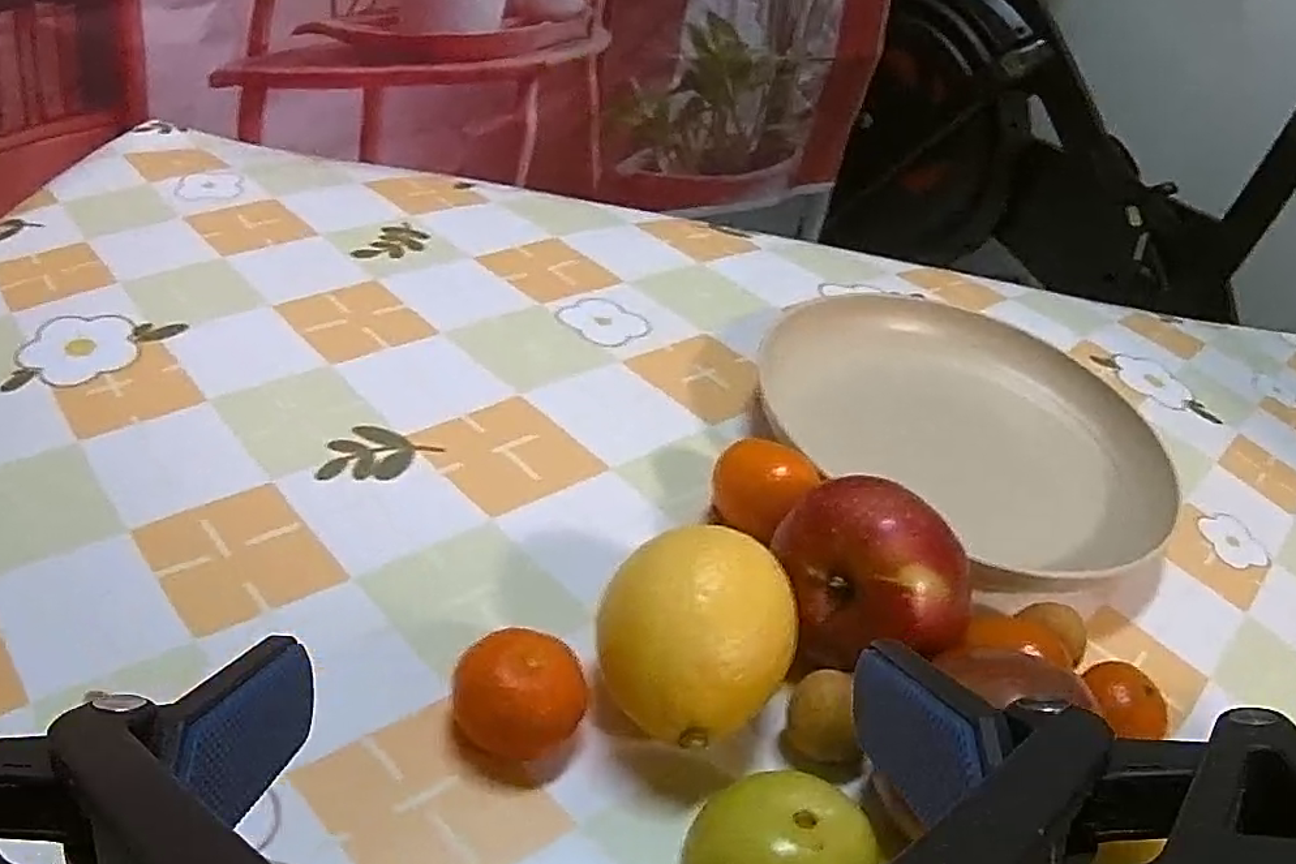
**Question:** If the camera had to dodge the red apple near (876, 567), which way should it dodge, left or right? Format: JSON
**Answer:** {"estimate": "left"}

**Question:** Which way should the beige plate near (1058, 490) slide to reach the farther side edge of the photo, left or right? Format: JSON
**Answer:** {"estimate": "left"}

